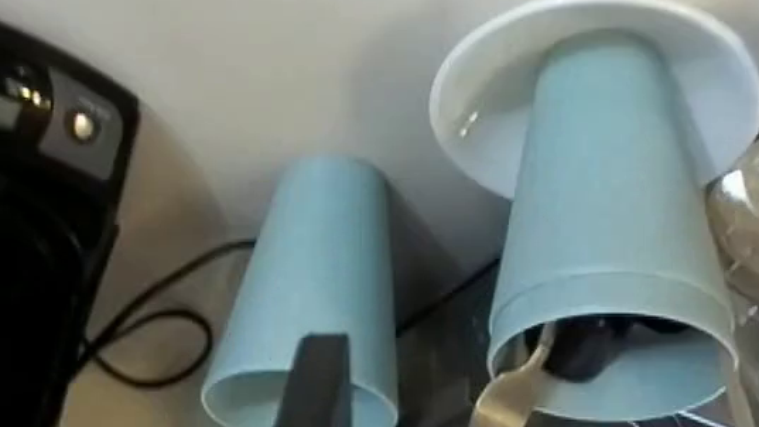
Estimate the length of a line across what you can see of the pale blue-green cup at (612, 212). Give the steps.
True size ≈ 15.7 cm
Edges: (612, 33), (612, 420)
Apparent size = 420 - 33 = 387 px
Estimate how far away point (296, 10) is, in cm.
43.1
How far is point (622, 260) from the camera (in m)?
0.346
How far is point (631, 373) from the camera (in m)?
0.406
